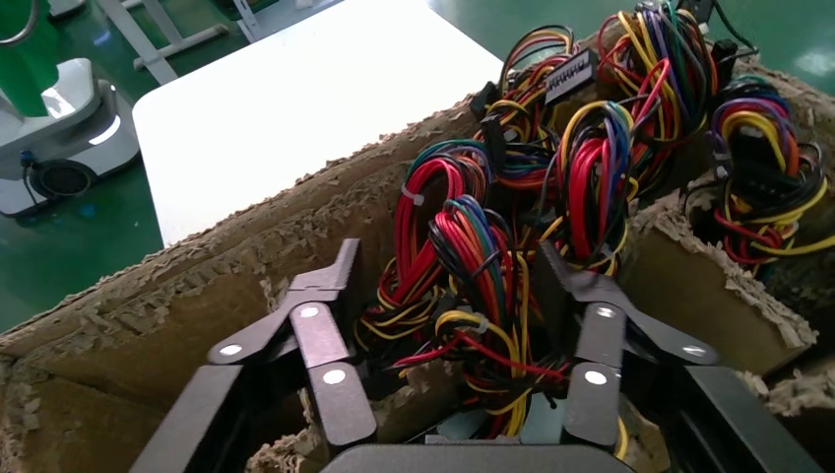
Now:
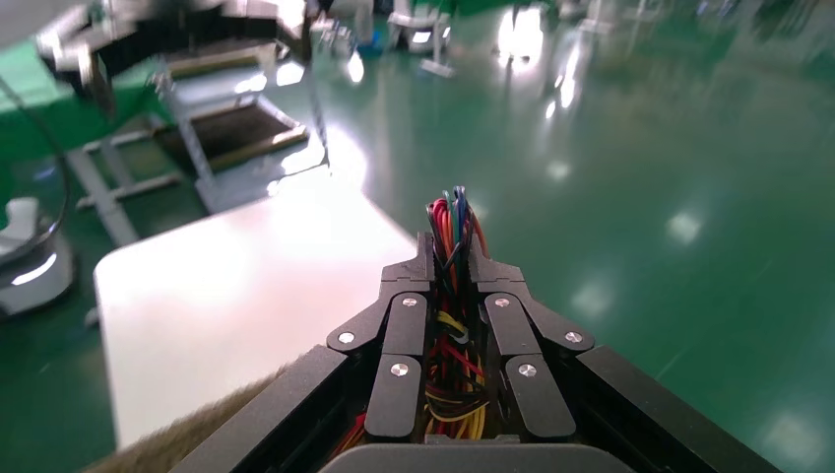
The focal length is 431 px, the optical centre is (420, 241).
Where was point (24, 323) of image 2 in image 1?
[112, 183]
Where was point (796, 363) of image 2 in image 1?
out of view
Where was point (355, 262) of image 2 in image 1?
[418, 80]
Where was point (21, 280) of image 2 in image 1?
[97, 140]
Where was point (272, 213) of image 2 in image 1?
[314, 31]
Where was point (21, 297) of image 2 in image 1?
[104, 158]
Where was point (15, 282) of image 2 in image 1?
[92, 142]
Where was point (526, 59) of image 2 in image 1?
out of view
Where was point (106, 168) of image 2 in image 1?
[152, 24]
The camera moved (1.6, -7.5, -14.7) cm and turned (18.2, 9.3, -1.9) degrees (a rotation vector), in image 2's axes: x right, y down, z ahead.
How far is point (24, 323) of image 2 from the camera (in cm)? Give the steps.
Same point in image 1: (112, 183)
Lens distortion: small
Corrected for the turn = (112, 183) rotated by (-18.2, -9.3, 1.9) degrees = (-10, 310)
Shift in x = -10 − 24 = -34 px
Pixels from centre = -10 − 420 = -430 px
Depth = (focal length × move right − pixels from centre × move ahead) ÷ shift = (431 × 1.6 − (-430) × (-14.7)) ÷ (-34) = (689.6 − 6321) ÷ (-34) = -5631.4 ÷ (-34) = 165.6 cm
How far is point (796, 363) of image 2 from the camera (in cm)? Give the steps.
Same point in image 1: out of view, so can't triangulate
Depth ≈ 132.6 cm
